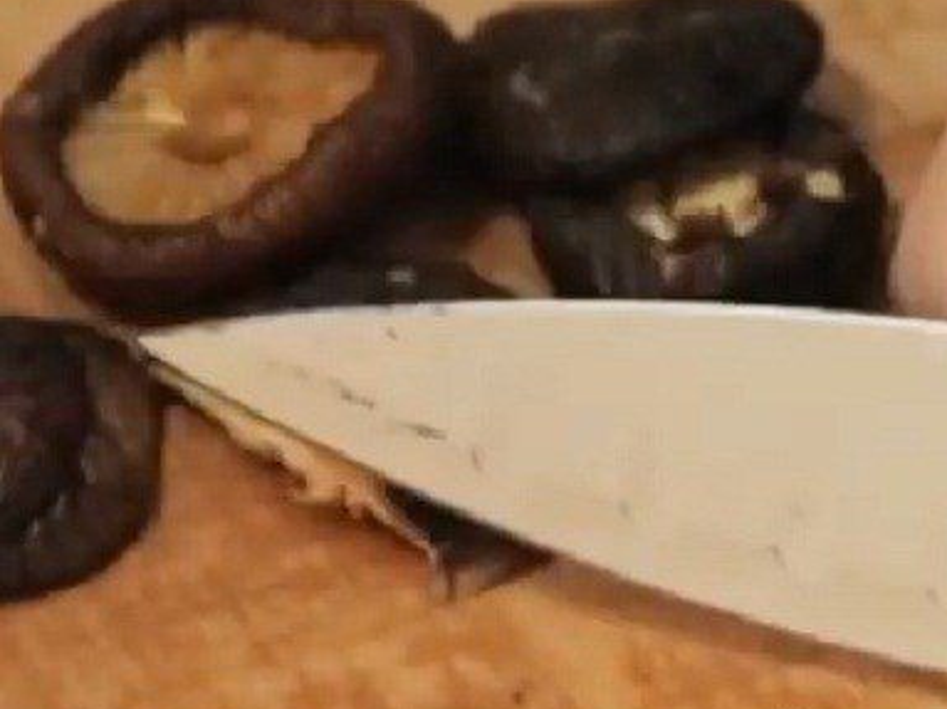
From this vantage point, how far off is the dark brown mushroom cap at <730, 226>? Roughly is fine.
Answer: Relative to the camera, the dark brown mushroom cap at <730, 226> sits at a depth of 44 centimetres.
Work out how far the spot at pixel <72, 665> is from the camera's viewpoint. Roughly is fine.
Answer: The spot at pixel <72, 665> appears at a camera distance of 43 centimetres.
The spot at pixel <649, 62>: less than 20 centimetres from camera? Write 1 for yes and 0 for no.
Answer: 0
Looking at this photo, what's the depth of the spot at pixel <560, 55>? Roughly is fine.
Answer: Looking through the camera, the spot at pixel <560, 55> is about 45 centimetres away.
Has the spot at pixel <592, 179> got more than 29 centimetres of space between it and the camera? Write 1 for yes and 0 for no.
Answer: 1
